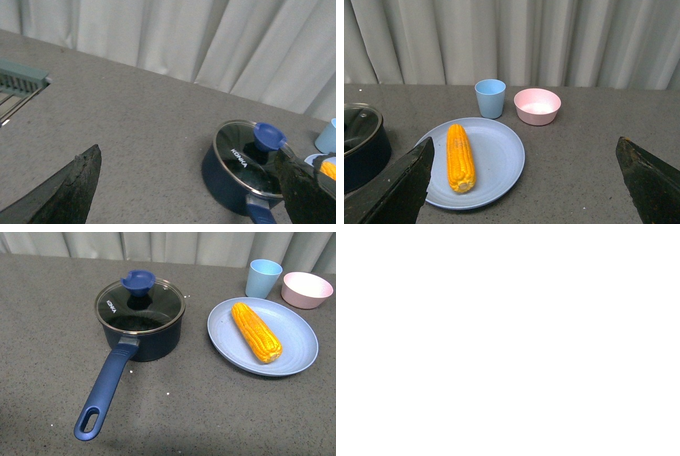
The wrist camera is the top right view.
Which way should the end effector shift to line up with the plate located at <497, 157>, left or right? left
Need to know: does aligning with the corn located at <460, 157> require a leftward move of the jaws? Yep.
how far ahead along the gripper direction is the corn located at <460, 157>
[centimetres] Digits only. 20.8
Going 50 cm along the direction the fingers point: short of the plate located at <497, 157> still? Nope.
